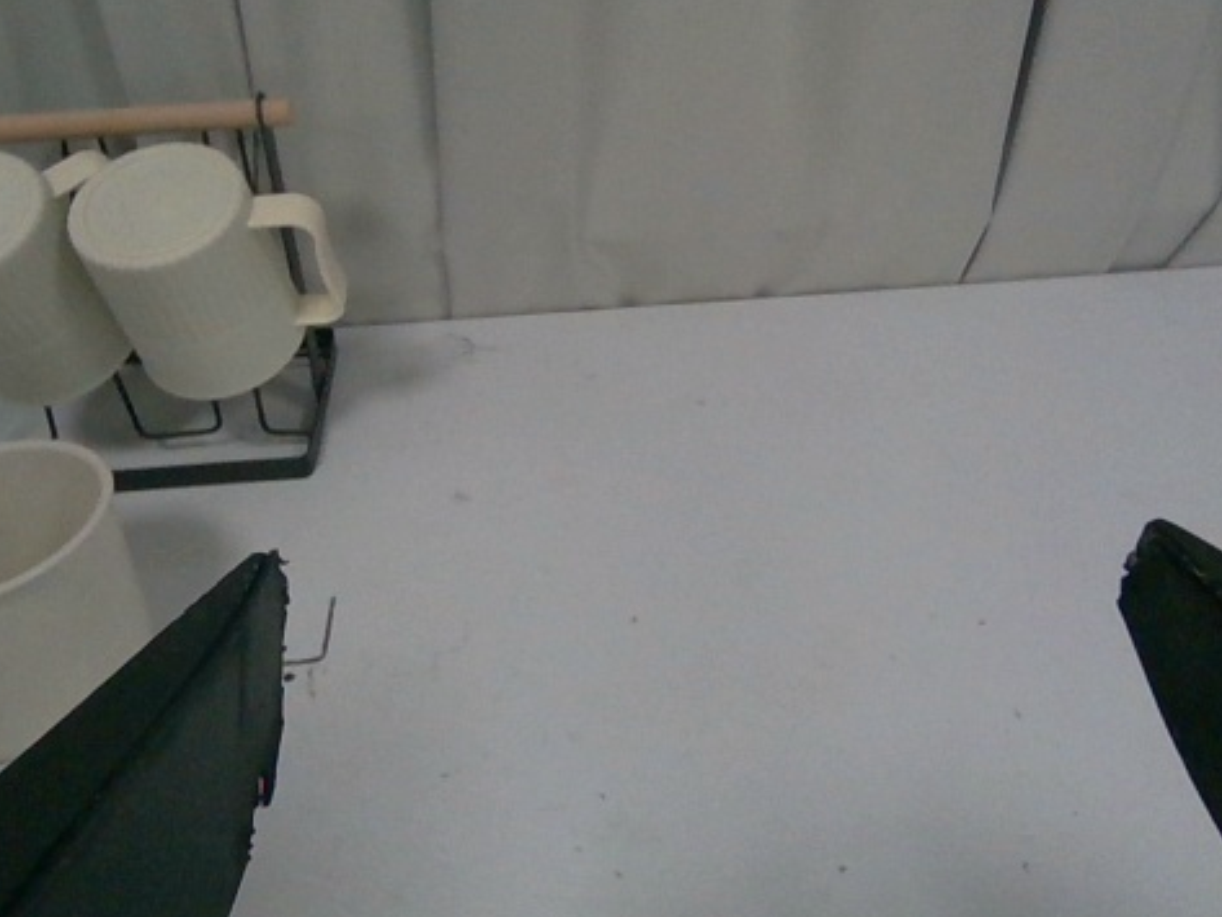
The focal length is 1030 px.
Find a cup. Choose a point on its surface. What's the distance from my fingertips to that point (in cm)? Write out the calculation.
Where the fingertips would meet: pixel (660, 558), depth ≈ 10.0 cm
Cup: pixel (174, 236), depth ≈ 42.7 cm
Ahead = object depth - fingertip depth = 42.7 - 10.0 = 32.7 cm
Right of the fingertips ≈ -17.7 cm
Down from the fingertips ≈ -6.1 cm
Total distance = √(ahead² + right² + down²) = √(32.7² + (-17.7)² + (-6.1)²) = 37.7 cm
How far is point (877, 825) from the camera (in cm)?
35.2
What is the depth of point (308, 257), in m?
0.557
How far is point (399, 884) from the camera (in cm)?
33.9
